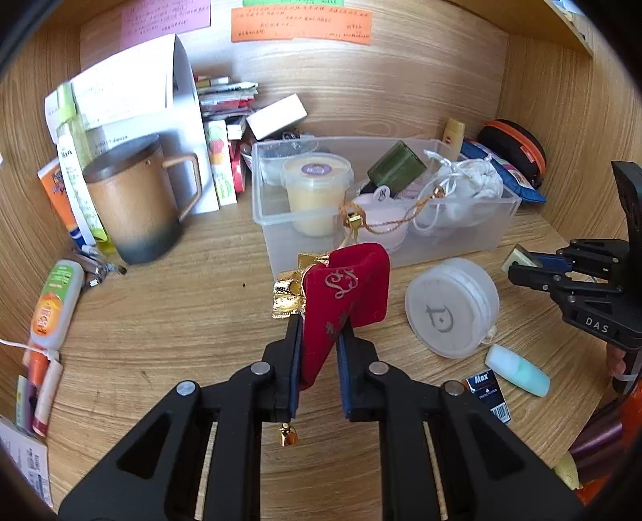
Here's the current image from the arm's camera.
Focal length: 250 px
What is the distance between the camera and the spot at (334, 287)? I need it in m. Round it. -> 0.10 m.
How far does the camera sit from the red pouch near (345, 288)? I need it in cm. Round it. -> 11 cm.
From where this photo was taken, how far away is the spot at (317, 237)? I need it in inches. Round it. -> 7 in.
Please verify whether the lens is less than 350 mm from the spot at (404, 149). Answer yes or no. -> Yes.
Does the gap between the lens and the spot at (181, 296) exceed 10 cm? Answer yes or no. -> Yes.
